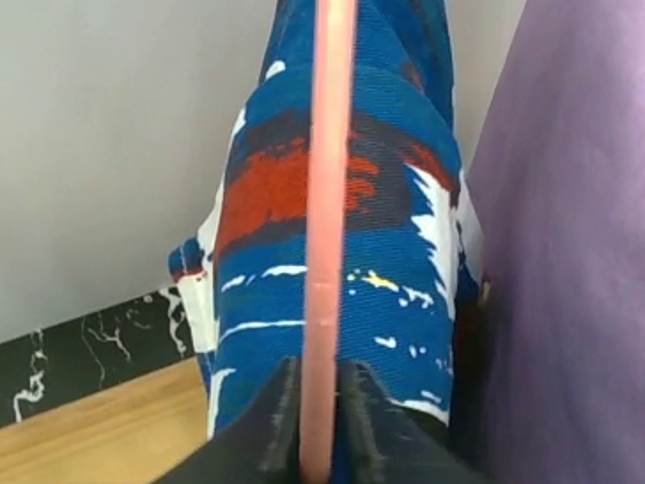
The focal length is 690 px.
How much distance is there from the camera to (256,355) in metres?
0.16

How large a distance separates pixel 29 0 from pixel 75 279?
0.23 m

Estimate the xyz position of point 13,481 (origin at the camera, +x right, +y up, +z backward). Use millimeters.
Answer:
(-210, -162, -459)

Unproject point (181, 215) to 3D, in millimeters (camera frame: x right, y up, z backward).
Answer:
(-98, 18, -488)

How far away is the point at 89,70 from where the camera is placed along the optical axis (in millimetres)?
360

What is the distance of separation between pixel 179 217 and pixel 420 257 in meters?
0.34

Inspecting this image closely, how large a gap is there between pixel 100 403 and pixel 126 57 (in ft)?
0.72

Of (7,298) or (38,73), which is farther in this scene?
(7,298)

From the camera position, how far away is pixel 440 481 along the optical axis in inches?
3.17

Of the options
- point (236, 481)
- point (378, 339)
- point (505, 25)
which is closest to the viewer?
point (236, 481)

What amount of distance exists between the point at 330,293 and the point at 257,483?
0.03 metres

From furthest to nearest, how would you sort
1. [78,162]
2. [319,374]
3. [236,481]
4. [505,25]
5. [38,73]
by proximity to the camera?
1. [505,25]
2. [78,162]
3. [38,73]
4. [319,374]
5. [236,481]

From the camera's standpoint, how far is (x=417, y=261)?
169 millimetres

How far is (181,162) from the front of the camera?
0.44m

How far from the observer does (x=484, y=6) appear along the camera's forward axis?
436 mm

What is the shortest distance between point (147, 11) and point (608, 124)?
0.24m

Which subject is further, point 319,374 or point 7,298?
point 7,298

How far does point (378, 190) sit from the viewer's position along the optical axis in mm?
170

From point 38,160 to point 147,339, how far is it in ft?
0.59

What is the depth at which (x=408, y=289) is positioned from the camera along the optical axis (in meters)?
0.16

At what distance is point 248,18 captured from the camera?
37.3 cm

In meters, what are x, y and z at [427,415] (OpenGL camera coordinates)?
(0.024, -0.040, -0.157)

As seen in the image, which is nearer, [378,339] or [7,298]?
[378,339]
